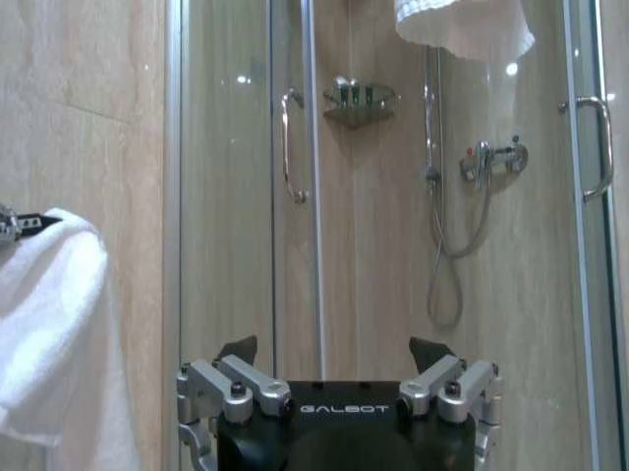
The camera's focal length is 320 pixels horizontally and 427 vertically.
camera-to-surface at [401, 105] distance (feet) = 4.5
distance from camera to the surface at [373, 345] (feet) = 4.5
proximity winner the surface at [340, 354] vs the surface at [529, 391] = surface at [529, 391]
farther target (the surface at [363, 81], the surface at [419, 226]) = surface at [363, 81]
lens-to-surface at [357, 39] distance (feet) = 5.1
